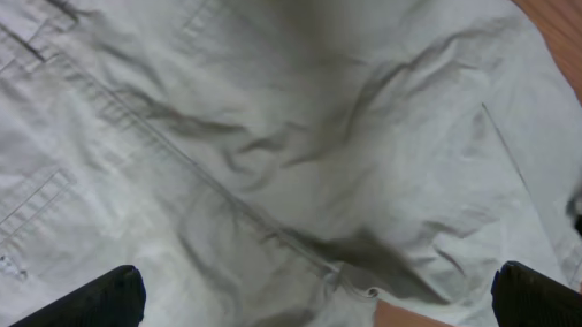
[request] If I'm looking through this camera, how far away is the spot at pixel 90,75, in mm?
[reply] around 272 millimetres
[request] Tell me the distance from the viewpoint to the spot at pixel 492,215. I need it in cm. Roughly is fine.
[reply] around 35 centimetres
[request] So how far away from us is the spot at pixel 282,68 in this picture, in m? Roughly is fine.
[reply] around 0.29 metres
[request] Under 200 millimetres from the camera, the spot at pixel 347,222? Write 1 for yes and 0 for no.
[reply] 0
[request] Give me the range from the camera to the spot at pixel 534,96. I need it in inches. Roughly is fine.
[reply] around 13 inches
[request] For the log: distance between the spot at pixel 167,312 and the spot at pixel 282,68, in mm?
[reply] around 216 millimetres
